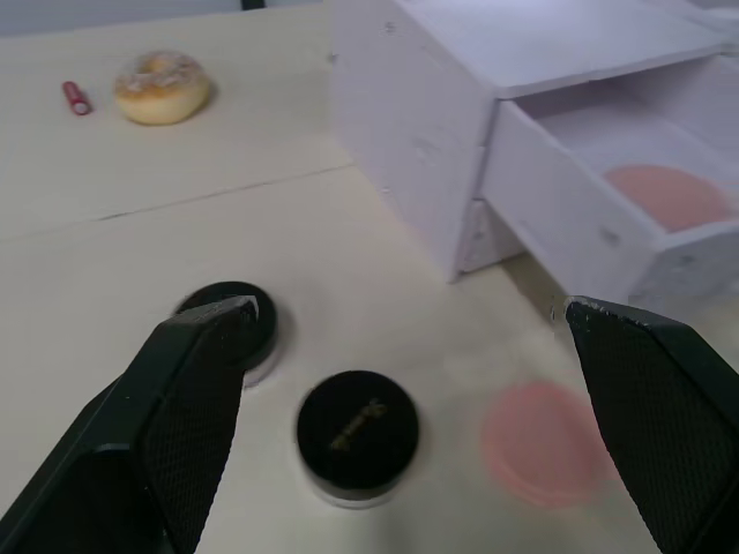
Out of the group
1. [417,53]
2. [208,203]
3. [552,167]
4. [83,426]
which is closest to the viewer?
[83,426]

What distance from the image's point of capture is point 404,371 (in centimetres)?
24.0

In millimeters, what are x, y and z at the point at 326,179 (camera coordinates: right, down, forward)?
(-32, -73, 354)

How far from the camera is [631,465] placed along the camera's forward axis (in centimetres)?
7.5

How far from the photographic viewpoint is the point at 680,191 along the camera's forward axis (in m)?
0.191

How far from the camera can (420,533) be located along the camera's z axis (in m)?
0.184

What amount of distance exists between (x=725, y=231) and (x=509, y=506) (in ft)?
0.439

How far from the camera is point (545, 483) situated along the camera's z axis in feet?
0.617

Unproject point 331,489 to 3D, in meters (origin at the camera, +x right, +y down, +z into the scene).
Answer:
(-0.014, 0.087, 0.179)

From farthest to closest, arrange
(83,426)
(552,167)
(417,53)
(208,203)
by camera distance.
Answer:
1. (208,203)
2. (417,53)
3. (552,167)
4. (83,426)

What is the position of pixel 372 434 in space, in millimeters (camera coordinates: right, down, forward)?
(2, 67, 187)

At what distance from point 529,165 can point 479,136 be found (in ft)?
0.095

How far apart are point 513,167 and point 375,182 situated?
146 mm

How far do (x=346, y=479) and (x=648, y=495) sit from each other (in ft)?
0.412

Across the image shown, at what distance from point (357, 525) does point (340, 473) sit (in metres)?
0.029

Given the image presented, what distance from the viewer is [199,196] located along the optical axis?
337mm

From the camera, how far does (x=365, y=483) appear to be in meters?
0.175

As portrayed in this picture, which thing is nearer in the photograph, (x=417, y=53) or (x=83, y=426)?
(x=83, y=426)

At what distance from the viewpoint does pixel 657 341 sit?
0.232 feet

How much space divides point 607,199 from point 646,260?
26mm

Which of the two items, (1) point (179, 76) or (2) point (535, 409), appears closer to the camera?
(2) point (535, 409)

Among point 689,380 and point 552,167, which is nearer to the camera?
point 689,380

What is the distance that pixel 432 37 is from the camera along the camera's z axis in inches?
8.87
